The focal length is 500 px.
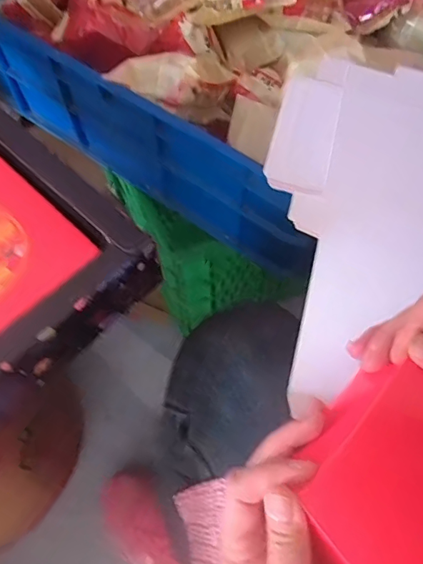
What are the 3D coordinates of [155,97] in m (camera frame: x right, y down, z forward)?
(-0.054, -0.180, 0.489)

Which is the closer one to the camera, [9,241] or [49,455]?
[9,241]

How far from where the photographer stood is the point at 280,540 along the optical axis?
243 millimetres

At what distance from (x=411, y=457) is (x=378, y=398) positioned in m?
0.042

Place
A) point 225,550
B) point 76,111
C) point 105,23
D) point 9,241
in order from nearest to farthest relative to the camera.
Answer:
point 225,550 → point 9,241 → point 105,23 → point 76,111

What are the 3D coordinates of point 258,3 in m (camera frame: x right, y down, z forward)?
(0.047, -0.277, 0.490)

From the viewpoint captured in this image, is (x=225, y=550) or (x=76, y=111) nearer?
(x=225, y=550)

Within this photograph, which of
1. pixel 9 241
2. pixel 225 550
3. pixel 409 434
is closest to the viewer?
pixel 225 550

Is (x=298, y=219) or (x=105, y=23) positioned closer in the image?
(x=298, y=219)

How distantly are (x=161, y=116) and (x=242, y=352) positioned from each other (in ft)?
0.800

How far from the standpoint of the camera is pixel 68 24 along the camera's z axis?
54.1cm

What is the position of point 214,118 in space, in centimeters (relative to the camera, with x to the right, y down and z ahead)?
(0.4, -18.0, 54.8)

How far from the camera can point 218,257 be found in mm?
644

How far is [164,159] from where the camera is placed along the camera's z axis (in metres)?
0.523

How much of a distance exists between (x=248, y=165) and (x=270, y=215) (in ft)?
0.190

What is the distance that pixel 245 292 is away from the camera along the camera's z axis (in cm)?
75.4

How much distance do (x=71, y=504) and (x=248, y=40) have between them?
2.023ft

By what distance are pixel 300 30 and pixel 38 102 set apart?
330 mm

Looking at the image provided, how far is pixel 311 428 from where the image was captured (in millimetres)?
278

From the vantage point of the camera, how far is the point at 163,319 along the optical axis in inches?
32.91

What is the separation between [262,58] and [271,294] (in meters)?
0.330

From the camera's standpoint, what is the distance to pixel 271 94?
51.0 cm

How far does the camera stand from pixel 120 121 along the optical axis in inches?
20.60
